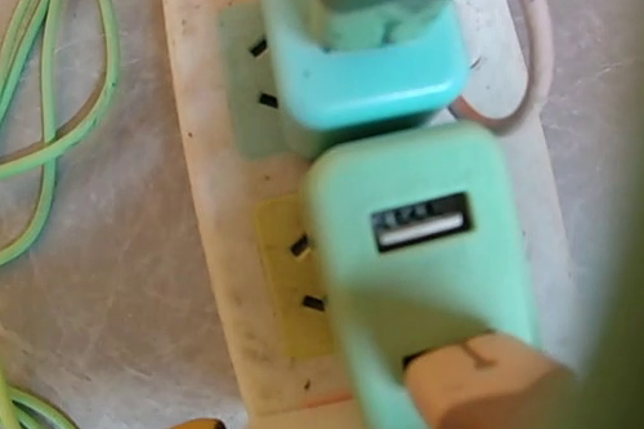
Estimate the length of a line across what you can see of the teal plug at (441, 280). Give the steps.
Physical size ≈ 2.5 cm
Opposite edges: (328, 309), (524, 260)
Size in the image = √((524 − 328)² + (309 − 260)²) = 202 px
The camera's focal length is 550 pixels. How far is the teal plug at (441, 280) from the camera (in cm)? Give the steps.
Distance from the camera = focal length × physical size ÷ size in the image = 550 × 2.5 ÷ 202 = 6.8 cm
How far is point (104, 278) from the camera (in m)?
0.130
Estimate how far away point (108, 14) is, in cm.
13.5
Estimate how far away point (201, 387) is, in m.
0.131
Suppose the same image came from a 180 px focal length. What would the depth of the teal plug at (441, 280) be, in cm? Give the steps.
Distance from the camera = focal length × physical size ÷ size in the image = 180 × 2.5 ÷ 202 = 2.2 cm
